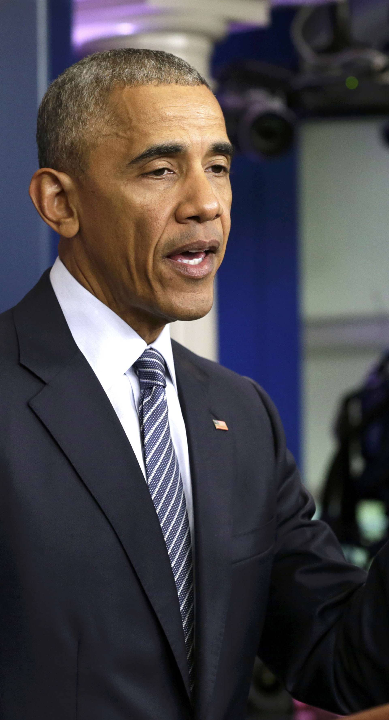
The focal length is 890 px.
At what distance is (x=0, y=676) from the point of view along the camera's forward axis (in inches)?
40.5

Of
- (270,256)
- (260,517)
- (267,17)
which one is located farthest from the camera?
(270,256)

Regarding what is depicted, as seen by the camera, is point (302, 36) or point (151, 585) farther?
point (302, 36)

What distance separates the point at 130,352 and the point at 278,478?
33 centimetres

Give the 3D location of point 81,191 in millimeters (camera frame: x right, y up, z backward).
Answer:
(-150, 224, -1179)

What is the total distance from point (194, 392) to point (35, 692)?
477 millimetres

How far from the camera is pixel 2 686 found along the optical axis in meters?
1.03

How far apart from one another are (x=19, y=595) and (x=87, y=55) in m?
0.72

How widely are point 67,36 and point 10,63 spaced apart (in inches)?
10.9

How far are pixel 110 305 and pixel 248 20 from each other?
2217 mm

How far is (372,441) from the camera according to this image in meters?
3.75

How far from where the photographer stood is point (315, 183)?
673 cm

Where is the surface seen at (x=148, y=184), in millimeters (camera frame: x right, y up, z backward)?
(-59, 225, -1137)

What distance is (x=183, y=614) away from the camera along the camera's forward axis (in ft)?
3.78

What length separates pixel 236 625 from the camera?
1.21 meters

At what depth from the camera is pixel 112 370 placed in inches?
46.4

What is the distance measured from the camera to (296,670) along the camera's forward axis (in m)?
1.29

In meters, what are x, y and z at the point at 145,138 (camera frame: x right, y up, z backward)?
(-0.06, 0.28, -1.13)

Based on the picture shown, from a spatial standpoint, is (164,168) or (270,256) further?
(270,256)

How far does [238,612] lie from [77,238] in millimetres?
558

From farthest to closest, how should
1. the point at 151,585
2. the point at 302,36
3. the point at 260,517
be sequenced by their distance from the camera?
the point at 302,36, the point at 260,517, the point at 151,585

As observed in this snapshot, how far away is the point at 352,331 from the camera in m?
6.82

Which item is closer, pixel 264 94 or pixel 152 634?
pixel 152 634
